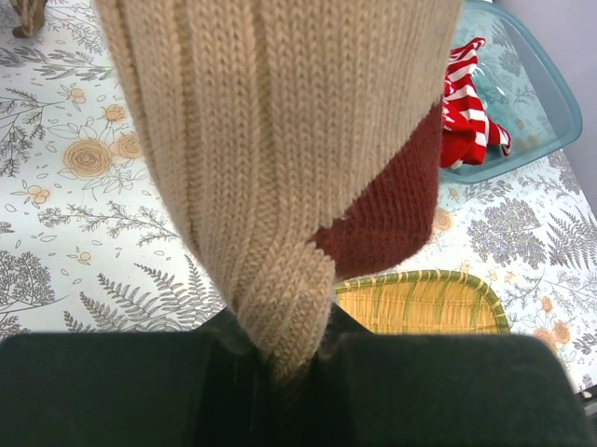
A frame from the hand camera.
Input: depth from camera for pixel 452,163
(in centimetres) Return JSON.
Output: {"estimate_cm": 43.3}
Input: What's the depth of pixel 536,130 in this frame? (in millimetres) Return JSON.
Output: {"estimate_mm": 616}
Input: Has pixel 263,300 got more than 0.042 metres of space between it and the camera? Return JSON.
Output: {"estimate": true}
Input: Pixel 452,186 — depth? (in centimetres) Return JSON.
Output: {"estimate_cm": 49.3}
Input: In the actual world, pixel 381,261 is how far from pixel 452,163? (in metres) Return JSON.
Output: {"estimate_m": 0.403}
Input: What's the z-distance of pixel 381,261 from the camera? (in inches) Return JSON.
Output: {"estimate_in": 3.1}
